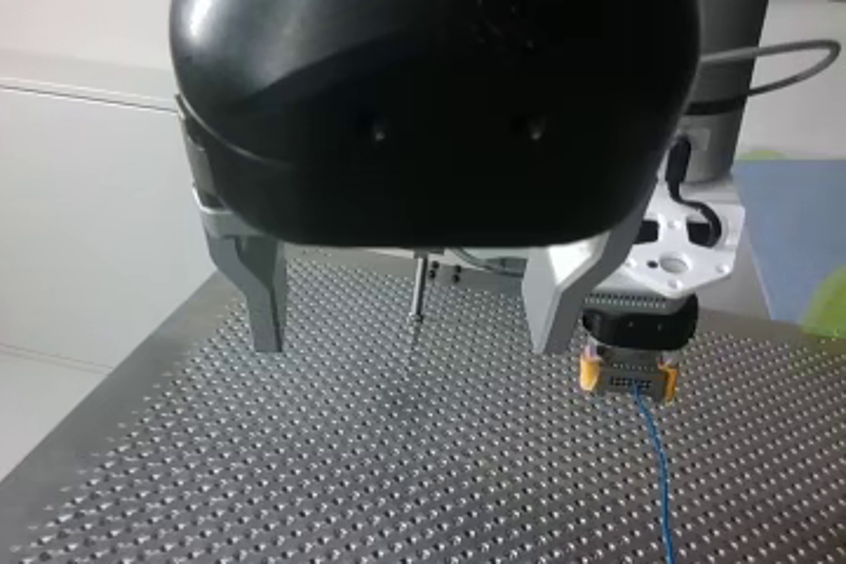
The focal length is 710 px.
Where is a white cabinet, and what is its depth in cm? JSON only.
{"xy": [50, 222], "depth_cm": 163.7}
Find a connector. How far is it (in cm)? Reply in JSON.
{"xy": [628, 374], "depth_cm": 51.0}
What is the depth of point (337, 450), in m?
0.594
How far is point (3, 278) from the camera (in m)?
1.751
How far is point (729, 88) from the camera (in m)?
0.375
